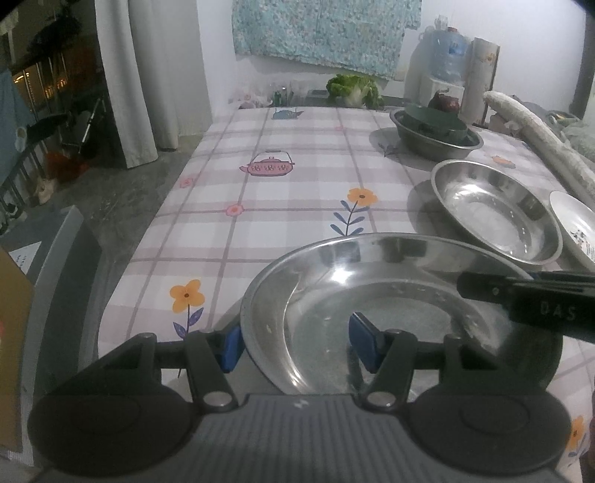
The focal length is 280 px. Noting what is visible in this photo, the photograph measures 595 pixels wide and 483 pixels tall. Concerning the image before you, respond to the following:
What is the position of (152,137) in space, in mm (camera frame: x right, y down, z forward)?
(-852, -668, 1338)

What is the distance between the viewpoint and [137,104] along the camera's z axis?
1144mm

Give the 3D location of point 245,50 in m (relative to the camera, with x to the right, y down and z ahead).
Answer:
(-0.422, -1.546, 1.675)

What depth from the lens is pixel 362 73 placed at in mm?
1753

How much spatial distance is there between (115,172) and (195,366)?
1.776 metres

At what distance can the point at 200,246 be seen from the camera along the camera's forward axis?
269 mm

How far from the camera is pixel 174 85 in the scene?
1331 millimetres

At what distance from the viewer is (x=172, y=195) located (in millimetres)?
337

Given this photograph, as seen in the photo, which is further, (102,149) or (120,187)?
(102,149)

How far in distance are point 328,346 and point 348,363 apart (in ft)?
0.056

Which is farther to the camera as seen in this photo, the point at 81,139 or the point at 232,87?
the point at 232,87

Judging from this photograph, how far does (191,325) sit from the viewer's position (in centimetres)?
20.7

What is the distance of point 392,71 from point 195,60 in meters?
1.412

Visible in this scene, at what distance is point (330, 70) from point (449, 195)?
1953mm

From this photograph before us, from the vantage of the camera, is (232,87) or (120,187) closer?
(120,187)

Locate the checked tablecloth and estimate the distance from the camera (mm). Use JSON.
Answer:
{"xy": [279, 208], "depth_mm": 309}

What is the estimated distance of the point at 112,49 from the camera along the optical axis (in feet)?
2.831

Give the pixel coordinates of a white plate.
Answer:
(576, 227)

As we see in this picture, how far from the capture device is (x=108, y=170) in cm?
140.2
